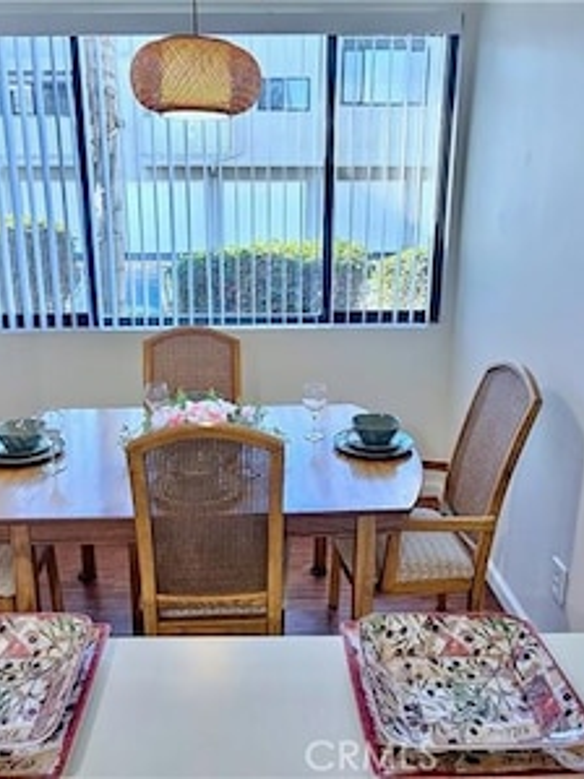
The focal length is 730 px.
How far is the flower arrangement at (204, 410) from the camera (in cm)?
214.5
